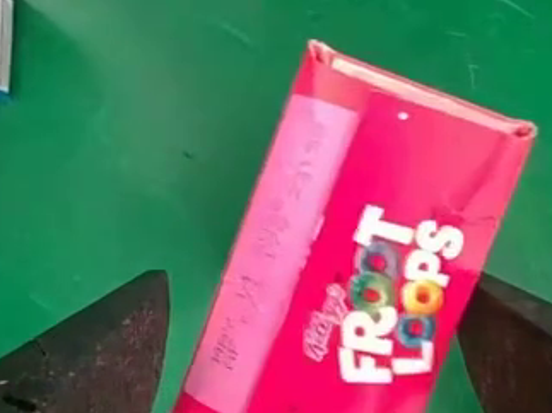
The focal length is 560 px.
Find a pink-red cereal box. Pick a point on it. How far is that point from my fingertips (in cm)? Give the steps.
Where the fingertips would meet: at (325, 299), depth ≈ 10.9 cm
Pink-red cereal box: at (395, 162), depth ≈ 9.2 cm
Forward = object depth − fingertip depth = 9.2 − 10.9 = -1.7 cm
Right of the fingertips ≈ 1.0 cm
Down from the fingertips ≈ -2.5 cm
Total distance = √(forward² + right² + down²) = √((-1.7)² + 1.0² + (-2.5)²) = 3.2 cm
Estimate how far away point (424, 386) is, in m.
0.095
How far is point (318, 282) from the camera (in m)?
0.094
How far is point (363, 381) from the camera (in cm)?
9.5
